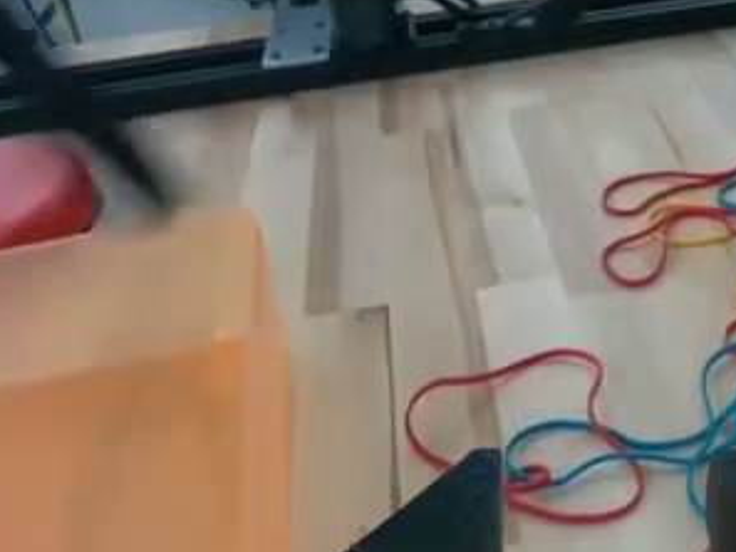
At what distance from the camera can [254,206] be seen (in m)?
0.514

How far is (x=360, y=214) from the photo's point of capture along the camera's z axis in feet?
1.593

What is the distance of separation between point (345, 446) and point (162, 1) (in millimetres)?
3444

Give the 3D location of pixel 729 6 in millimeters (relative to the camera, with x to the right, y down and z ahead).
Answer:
(279, -212, 598)

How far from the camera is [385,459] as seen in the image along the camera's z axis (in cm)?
33.0

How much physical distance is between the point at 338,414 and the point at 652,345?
143 millimetres

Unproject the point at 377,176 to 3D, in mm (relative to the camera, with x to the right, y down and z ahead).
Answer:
(9, -61, 517)

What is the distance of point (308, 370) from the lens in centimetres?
38.5

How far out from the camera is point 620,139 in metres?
0.498

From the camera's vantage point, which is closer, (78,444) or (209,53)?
(78,444)

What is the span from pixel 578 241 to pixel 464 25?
0.278 m

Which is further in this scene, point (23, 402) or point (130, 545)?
point (23, 402)

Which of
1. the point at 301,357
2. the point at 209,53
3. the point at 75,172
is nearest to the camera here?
the point at 301,357

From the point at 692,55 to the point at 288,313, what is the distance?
0.365 meters

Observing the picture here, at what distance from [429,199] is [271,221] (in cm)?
9.4

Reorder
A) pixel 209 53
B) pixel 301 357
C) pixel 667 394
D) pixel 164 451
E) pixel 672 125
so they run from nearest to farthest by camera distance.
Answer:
pixel 667 394 < pixel 164 451 < pixel 301 357 < pixel 672 125 < pixel 209 53

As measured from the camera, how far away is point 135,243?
396 mm

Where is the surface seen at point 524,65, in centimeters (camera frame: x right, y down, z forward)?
(11.8, -15.8, 60.6)

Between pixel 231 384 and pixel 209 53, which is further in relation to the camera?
pixel 209 53

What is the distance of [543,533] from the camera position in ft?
0.925

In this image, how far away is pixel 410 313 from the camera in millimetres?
401

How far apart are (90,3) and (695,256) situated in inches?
140.99

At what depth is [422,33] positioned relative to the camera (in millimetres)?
649
